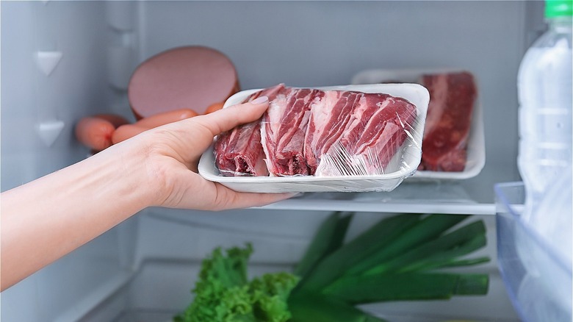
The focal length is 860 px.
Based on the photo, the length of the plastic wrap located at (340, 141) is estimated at twenty-one centimetres.
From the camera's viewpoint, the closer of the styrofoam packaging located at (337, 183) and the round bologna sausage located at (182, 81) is the styrofoam packaging.
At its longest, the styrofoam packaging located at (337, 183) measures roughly twenty-one centimetres.
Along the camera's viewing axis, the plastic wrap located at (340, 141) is eighty centimetres out.
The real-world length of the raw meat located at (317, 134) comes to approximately nineteen centimetres.
